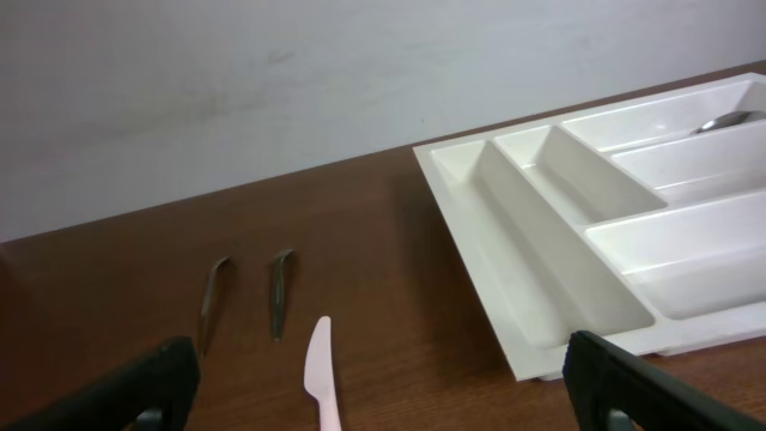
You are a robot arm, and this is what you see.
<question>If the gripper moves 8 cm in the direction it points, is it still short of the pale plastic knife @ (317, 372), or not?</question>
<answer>Yes.</answer>
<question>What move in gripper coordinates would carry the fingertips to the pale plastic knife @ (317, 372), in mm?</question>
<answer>left by 50, then down by 161, then forward by 139</answer>
